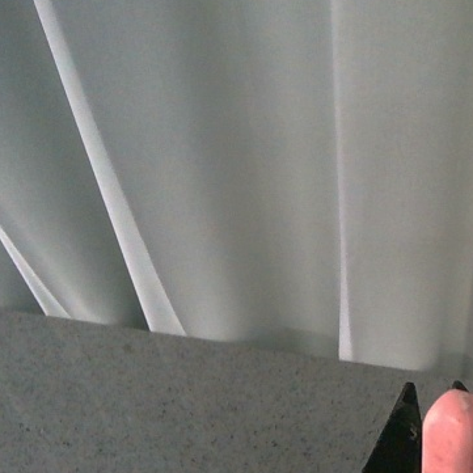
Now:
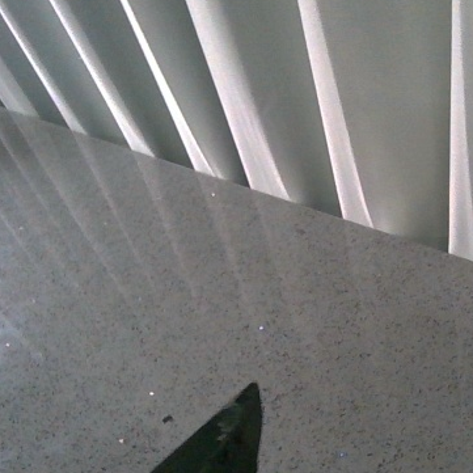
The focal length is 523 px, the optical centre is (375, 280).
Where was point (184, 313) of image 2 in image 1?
out of view
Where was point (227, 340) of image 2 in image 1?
out of view
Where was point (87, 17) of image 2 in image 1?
out of view
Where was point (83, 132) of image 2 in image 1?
out of view
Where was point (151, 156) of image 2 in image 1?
out of view
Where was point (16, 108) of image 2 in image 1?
out of view
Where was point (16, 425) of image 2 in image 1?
out of view
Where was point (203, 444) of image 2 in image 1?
on the gripper
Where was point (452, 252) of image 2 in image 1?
[46, 313]
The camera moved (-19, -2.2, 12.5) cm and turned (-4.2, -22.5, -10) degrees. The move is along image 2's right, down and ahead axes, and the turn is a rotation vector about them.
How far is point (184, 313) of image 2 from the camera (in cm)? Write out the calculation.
Same point in image 1: out of view, so can't triangulate
Depth by eye ~ 51.5 cm
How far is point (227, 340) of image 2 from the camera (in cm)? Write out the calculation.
Same point in image 1: out of view, so can't triangulate
Depth by eye ~ 47.9 cm
